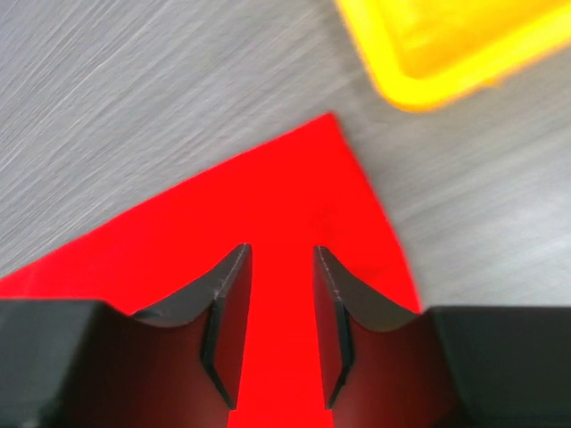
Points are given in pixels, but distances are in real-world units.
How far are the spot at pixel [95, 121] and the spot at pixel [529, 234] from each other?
12.5 in or so.
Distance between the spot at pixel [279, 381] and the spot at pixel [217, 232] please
My estimate is 4.4 in.
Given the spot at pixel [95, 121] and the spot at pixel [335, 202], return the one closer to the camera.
The spot at pixel [335, 202], I think.
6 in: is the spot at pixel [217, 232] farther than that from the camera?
yes
